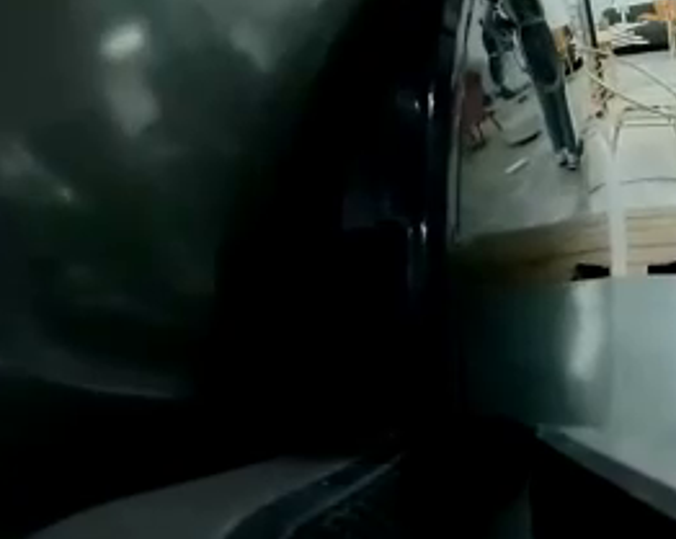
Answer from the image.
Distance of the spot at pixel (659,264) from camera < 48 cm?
No.

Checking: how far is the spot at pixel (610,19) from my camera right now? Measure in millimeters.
It's about 3968 mm away.

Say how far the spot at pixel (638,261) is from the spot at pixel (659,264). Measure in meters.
Looks like 0.064 m.

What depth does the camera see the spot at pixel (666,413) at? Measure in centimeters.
That's 49.2 cm.

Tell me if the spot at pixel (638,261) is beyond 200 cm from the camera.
No.

